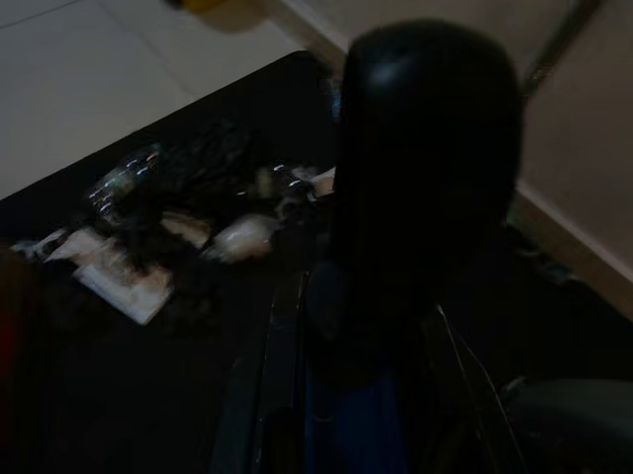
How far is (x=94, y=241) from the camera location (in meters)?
0.662

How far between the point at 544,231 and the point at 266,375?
816mm

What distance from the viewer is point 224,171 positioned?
659 mm

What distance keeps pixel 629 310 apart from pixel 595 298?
5.5 cm

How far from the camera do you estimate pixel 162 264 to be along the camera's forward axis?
0.656 m

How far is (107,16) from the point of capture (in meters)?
0.962

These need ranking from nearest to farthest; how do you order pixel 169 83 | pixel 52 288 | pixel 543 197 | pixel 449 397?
pixel 449 397
pixel 52 288
pixel 543 197
pixel 169 83

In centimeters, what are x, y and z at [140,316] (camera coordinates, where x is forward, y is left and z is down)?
(61.7, 28.0, 12.5)

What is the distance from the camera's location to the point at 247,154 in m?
0.687

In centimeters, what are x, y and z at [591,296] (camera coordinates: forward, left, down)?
(73.2, -51.6, 11.2)

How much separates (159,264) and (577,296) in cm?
75.8

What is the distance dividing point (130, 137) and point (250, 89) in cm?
28.2

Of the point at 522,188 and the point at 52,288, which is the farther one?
the point at 522,188

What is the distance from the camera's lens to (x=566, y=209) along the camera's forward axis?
714 mm

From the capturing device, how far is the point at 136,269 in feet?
2.083

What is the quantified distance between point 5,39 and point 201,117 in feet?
1.686

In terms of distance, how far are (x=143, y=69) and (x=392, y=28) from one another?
1000mm

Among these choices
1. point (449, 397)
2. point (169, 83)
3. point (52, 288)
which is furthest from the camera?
point (169, 83)

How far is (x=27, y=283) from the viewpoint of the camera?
583 mm

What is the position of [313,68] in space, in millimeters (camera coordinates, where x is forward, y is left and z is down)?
(940, 12, -407)

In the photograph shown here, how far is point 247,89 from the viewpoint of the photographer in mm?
886

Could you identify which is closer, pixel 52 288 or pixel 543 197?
pixel 52 288
